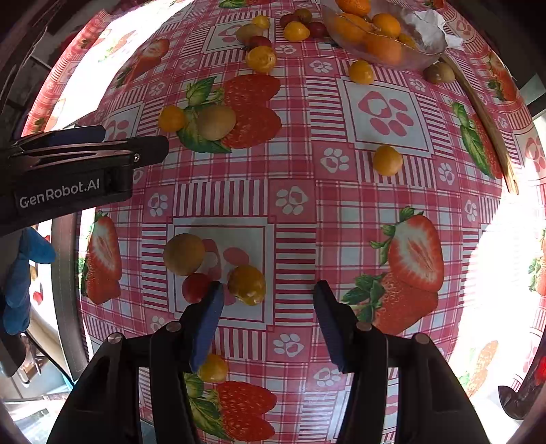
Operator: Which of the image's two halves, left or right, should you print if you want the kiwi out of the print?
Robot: right
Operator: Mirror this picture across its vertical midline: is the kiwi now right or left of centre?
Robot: right
